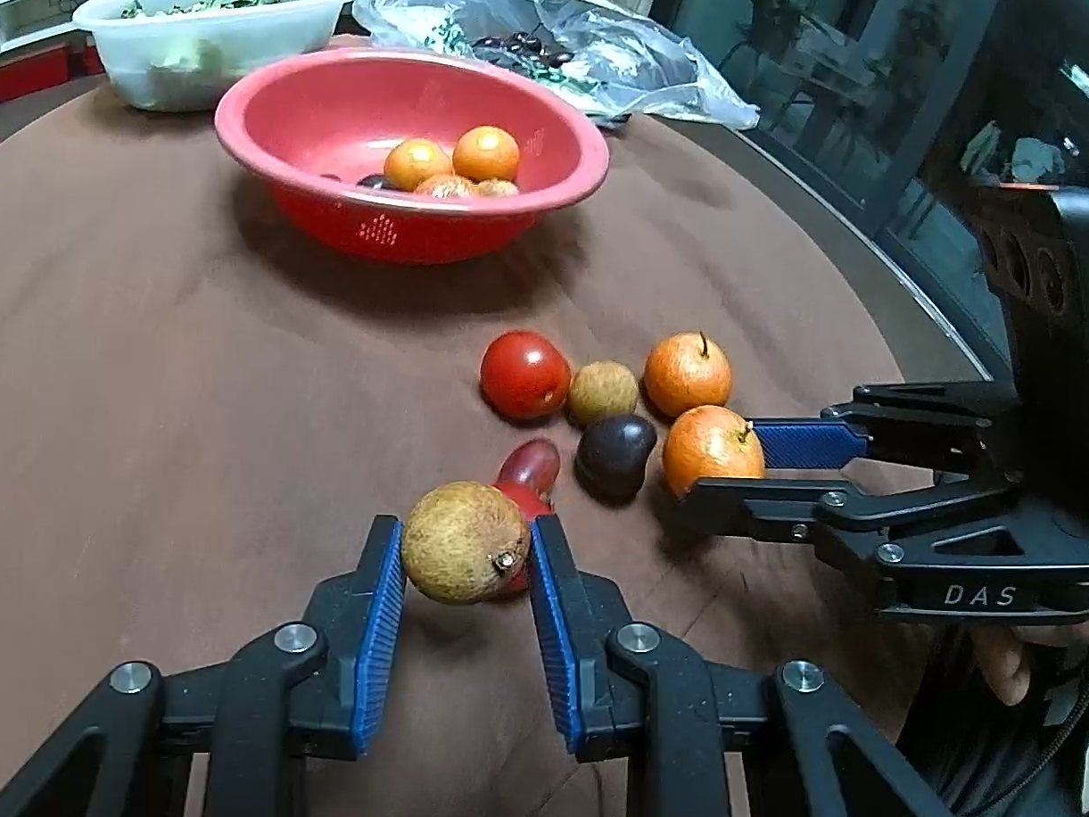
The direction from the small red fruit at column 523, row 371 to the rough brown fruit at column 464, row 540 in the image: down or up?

down

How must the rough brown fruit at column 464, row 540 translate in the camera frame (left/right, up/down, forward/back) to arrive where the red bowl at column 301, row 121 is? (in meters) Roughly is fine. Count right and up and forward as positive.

-0.10, 0.20, 0.19

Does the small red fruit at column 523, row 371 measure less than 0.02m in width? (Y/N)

N

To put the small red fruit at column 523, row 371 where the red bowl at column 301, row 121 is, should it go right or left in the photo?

left

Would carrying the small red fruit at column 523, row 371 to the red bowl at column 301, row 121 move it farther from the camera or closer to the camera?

farther

